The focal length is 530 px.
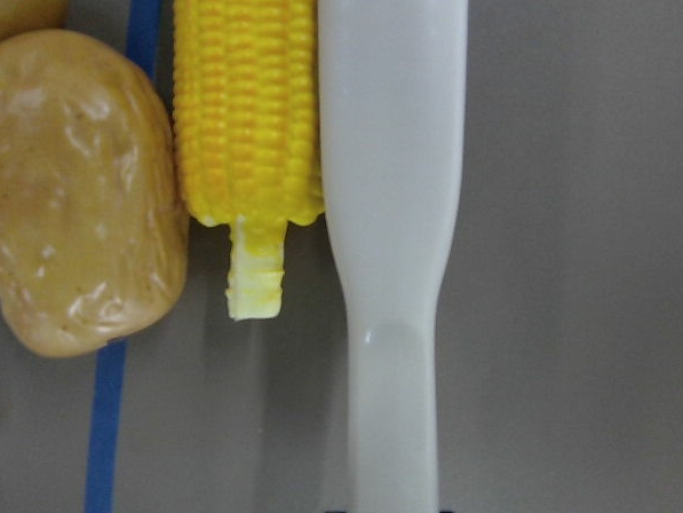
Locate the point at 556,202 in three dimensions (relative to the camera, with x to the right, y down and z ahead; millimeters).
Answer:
(80, -20, 198)

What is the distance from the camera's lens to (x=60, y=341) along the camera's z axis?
0.153 m

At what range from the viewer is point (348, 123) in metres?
0.130

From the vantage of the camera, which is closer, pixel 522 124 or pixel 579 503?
pixel 522 124

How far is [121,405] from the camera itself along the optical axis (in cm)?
19.4

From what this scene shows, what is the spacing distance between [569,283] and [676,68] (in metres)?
0.089

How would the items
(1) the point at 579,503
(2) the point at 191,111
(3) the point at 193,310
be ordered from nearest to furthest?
(2) the point at 191,111, (3) the point at 193,310, (1) the point at 579,503

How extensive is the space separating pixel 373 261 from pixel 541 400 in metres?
0.118

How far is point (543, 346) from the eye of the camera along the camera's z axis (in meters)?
0.205

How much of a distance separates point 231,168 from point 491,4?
4.42 inches

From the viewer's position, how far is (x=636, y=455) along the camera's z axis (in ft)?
0.700

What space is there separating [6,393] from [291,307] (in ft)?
0.350

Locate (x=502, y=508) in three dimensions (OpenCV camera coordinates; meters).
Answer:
(0.065, 0.101, 0.212)

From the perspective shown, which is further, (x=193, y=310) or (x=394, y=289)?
(x=193, y=310)

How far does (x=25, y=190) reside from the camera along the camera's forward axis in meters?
0.144

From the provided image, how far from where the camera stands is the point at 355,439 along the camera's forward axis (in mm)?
131

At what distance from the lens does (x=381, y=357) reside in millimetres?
129

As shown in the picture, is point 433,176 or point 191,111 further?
point 191,111

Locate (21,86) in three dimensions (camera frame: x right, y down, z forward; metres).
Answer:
(-0.087, -0.046, 0.143)

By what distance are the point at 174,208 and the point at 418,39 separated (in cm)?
8.5

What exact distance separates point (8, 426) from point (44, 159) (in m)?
0.108

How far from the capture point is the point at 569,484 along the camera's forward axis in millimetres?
213

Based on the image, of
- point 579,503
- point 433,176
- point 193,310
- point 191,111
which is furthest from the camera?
point 579,503
